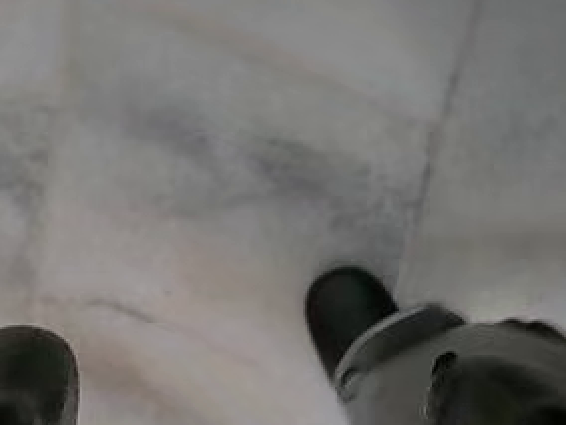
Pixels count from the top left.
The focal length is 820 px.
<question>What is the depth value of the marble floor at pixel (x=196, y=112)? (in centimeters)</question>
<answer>62.7 centimeters from the camera.</answer>
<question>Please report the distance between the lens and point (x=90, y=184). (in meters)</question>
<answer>Estimated at 0.628 meters.</answer>
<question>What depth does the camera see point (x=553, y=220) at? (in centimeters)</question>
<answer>Roughly 64.0 centimeters.</answer>
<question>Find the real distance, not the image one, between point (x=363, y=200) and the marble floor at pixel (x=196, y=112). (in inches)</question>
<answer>Somewhere around 5.7 inches.</answer>
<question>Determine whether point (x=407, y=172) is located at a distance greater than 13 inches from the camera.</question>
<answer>Yes</answer>
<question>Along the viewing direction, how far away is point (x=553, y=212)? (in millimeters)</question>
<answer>640 millimeters.</answer>
